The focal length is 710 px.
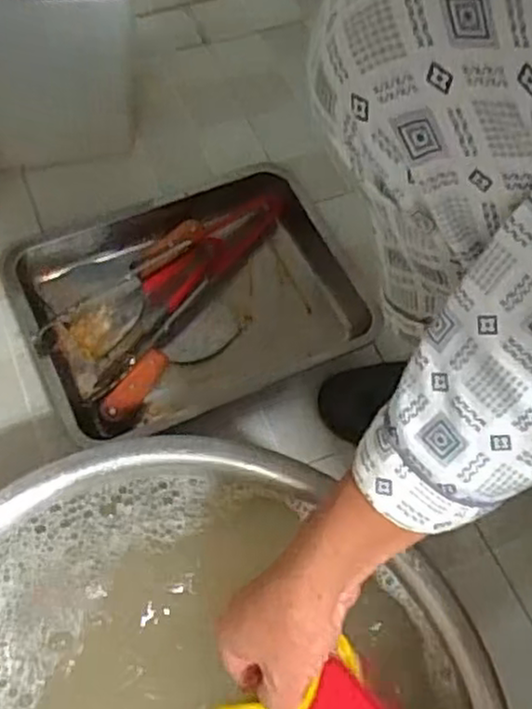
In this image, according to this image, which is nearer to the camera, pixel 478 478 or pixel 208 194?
pixel 478 478

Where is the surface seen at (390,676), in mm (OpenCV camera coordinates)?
(88, 233, 519)

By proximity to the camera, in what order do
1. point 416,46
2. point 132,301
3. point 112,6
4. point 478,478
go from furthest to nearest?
point 132,301 > point 112,6 > point 478,478 > point 416,46

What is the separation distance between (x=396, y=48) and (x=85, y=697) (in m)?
0.46

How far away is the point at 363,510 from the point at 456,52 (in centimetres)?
25.2

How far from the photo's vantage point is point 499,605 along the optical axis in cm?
69.0

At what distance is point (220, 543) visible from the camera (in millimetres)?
538

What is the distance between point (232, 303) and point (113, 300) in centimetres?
13.4

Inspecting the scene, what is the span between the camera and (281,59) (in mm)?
994

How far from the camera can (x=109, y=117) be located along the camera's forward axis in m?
0.83

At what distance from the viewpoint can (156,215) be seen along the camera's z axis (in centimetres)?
80.7

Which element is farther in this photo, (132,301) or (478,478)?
(132,301)

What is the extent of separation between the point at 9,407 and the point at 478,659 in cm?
49.1

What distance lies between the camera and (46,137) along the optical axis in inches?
32.66

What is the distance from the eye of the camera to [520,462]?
0.38 m

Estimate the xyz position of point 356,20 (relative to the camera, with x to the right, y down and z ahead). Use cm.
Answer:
(4.0, -15.4, 32.9)

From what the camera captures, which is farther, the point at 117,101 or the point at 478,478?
the point at 117,101

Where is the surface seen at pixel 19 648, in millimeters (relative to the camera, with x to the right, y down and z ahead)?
(-179, 212, 496)

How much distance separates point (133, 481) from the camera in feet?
1.86

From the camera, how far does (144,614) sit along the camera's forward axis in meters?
0.51

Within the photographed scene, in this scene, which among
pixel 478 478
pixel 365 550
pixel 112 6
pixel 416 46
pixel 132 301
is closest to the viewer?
pixel 416 46

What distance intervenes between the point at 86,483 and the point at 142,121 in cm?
51.5

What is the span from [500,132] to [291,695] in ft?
1.17
